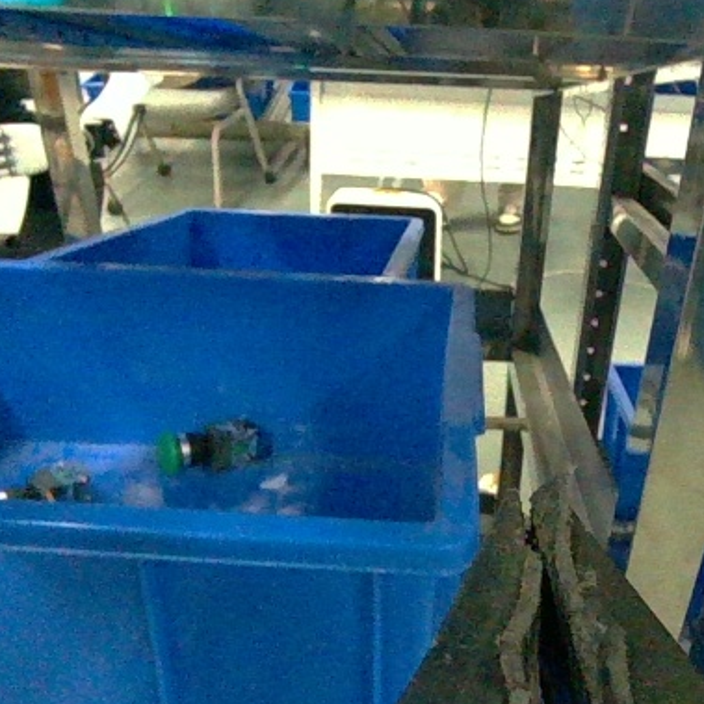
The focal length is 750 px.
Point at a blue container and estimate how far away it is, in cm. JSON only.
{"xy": [208, 240], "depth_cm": 105.2}
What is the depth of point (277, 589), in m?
0.31
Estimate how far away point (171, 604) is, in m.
0.32
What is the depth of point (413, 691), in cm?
6.6
